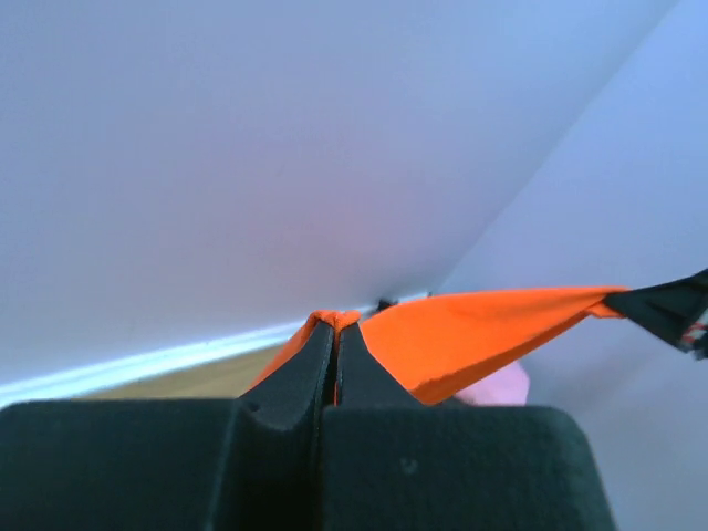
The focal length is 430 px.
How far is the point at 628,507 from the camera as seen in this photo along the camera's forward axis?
2.522ft

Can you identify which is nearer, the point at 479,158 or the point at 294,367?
the point at 294,367

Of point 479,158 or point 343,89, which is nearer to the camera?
point 343,89

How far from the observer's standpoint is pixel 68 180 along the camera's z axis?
36.6cm

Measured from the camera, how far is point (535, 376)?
2.869ft

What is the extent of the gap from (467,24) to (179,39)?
306 millimetres

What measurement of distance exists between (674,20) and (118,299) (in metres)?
0.86

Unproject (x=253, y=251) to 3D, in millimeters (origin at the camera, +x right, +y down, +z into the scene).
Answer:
(-136, -25, 571)

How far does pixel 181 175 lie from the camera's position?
423 mm

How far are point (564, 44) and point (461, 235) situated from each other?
383 mm

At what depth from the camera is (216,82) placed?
37.3 cm

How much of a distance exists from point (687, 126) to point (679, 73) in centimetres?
7.9

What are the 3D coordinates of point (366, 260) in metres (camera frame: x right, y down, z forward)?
(0.017, -0.018, 0.750)

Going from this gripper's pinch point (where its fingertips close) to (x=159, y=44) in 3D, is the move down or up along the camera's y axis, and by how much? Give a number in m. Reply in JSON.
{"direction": "up", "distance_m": 0.192}

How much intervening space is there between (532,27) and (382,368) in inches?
22.57

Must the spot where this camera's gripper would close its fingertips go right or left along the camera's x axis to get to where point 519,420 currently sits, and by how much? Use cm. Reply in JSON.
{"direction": "right", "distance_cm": 1.9}

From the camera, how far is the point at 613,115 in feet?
2.33

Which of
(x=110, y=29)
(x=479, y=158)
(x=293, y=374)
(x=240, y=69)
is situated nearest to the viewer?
(x=293, y=374)

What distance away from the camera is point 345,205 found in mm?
600

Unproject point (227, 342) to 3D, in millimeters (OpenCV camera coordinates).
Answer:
(-207, 115, 693)

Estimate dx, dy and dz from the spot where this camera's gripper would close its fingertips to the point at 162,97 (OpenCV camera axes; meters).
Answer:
(-0.156, -0.163, 0.208)

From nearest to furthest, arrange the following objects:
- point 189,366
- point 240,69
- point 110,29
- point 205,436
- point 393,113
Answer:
point 205,436 < point 110,29 < point 240,69 < point 393,113 < point 189,366

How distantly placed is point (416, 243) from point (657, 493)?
1.949 feet

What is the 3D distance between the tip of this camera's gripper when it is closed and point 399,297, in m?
0.81

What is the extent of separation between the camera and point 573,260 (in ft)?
2.59

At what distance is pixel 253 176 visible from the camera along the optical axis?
1.550 feet

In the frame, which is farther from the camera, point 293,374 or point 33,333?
point 33,333
